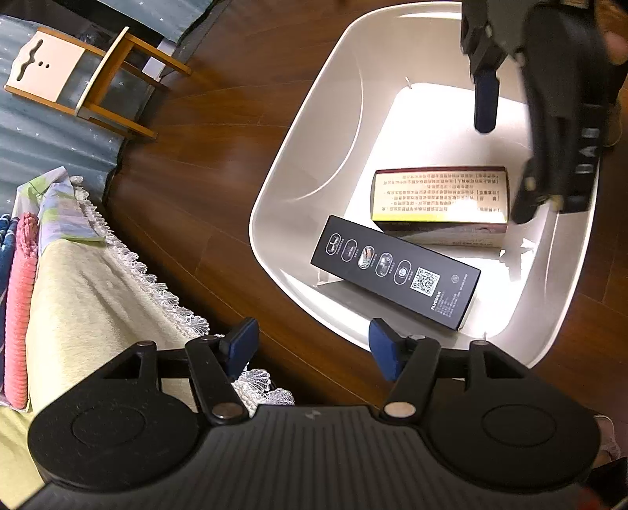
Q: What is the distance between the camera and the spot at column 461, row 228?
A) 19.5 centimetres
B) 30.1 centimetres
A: A
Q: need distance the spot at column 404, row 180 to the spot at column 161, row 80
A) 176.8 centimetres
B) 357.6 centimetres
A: A
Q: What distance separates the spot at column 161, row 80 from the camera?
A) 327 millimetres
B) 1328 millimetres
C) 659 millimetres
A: B
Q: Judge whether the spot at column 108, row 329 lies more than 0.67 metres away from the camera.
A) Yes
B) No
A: B
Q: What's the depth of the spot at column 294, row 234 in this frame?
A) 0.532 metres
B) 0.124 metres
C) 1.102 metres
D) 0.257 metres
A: D
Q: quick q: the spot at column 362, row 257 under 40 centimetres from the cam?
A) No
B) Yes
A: B
